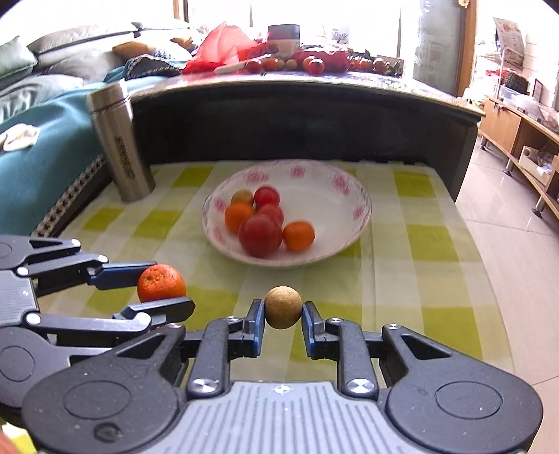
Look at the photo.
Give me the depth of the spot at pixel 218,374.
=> 57 mm
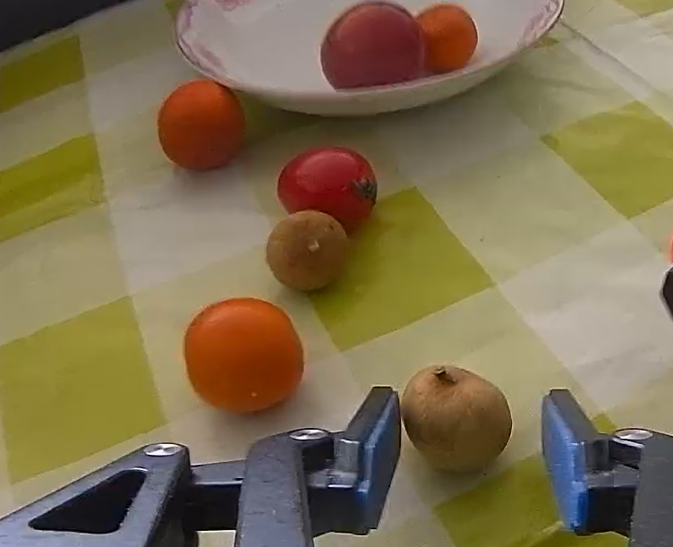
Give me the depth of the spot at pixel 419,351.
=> 200 mm
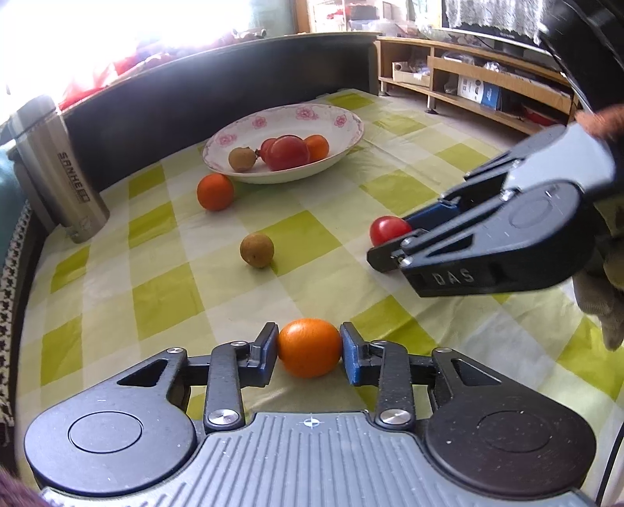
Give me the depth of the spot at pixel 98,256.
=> 247 mm
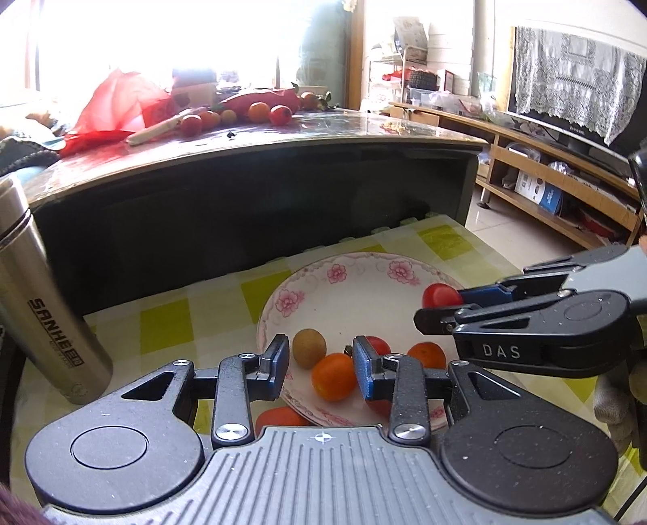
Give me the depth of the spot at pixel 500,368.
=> 115 mm
